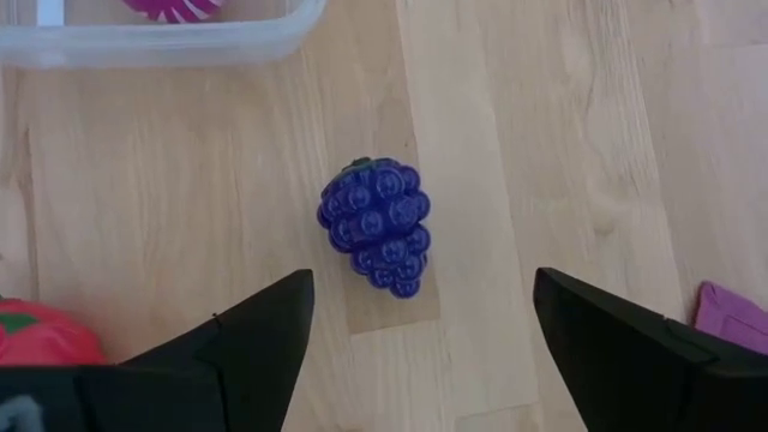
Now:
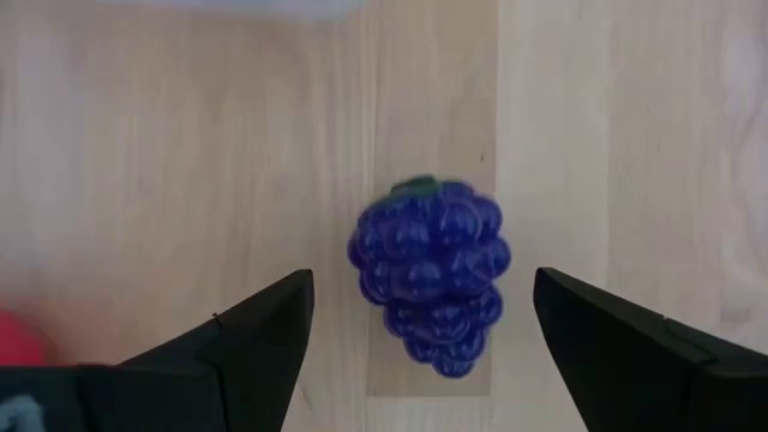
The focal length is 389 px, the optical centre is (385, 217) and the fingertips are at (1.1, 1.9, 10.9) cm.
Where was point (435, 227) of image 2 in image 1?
[373, 188]
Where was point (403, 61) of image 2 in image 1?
[337, 82]
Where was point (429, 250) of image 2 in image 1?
[371, 204]
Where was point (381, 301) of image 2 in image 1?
[346, 248]
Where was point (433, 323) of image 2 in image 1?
[384, 254]
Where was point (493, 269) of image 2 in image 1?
[418, 211]
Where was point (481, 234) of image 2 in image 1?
[405, 188]
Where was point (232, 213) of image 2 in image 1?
[224, 215]
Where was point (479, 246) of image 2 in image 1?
[405, 197]
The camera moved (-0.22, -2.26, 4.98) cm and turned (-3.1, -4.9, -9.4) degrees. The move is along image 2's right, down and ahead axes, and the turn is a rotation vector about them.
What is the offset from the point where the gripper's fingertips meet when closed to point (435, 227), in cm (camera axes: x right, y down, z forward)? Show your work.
In image 1: (373, 188)
Lens distortion: small
Corrected for the turn = (373, 188) rotated by (3.1, 4.9, 9.4) degrees = (413, 168)
Parallax in y = 168 - 227 = -59 px
Pixels from centre = 168 - 217 = -49 px
Depth = (focal length * move down - pixels from centre * move ahead) / parallax = (389 * (-2.26) - (-49) * 4.98) / (-59) = (-879.14 - (-244.02)) / (-59) = -635.12 / (-59) = 10.8 cm
Right of the camera = (x - centre x) * depth / focal length = (435 - 385) * 10.8 / 389 = 1.4 cm
Down from the camera = (y - centre y) * depth / focal length = (227 - 217) * 10.8 / 389 = 0.3 cm
From the fingertips = (right, down, depth) - fingertips = (1.4, 0.3, 10.8) - (1.1, 1.9, 10.9) = (0.3, -1.6, -0.1) cm
Would the fingertips close on that exact spot? maybe
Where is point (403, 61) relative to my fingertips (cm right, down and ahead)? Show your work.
In image 1: (337, 82)
Lens distortion: small
Corrected for the turn = (337, 82) rotated by (3.1, 4.9, 9.4) degrees = (394, 55)
Parallax in x = 394 - 403 = -9 px, too small to triangulate
Depth by eye ≈ 15.2 cm
Right of the camera = (x - centre x) * depth / focal length = (403 - 385) * 15.2 / 389 = 0.7 cm
Down from the camera = (y - centre y) * depth / focal length = (61 - 217) * 15.2 / 389 = -6.1 cm
From the fingertips = (right, down, depth) - fingertips = (0.7, -6.1, 15.2) - (1.1, 1.9, 10.9) = (-0.4, -8.0, 4.3) cm
Would the fingertips close on that exact spot? no
